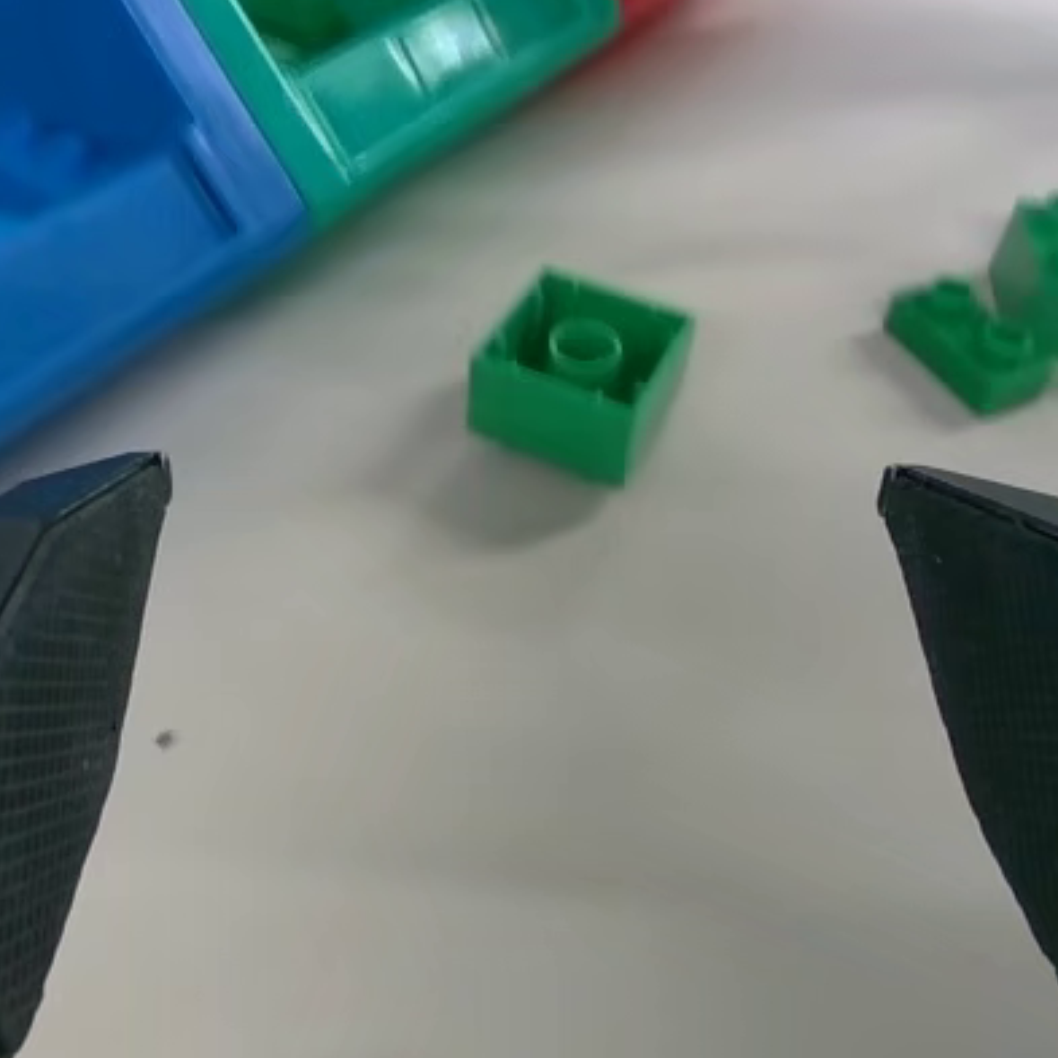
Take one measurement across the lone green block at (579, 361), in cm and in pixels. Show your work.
Actual size ~ 3.4 cm
Opposite edges: (541, 457), (608, 292)
Size in pixels = sqrt((608 - 541)**2 + (457 - 292)**2) = 178 px
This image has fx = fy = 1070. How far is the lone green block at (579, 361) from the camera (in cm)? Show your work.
Distance = focal length * actual size / size in pixels = 1070 * 3.4 / 178 = 20.4 cm
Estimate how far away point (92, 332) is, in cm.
17.5
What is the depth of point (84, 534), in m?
0.080
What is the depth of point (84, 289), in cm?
17.5
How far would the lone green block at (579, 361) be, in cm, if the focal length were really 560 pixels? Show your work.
Distance = focal length * actual size / size in pixels = 560 * 3.4 / 178 = 10.7 cm
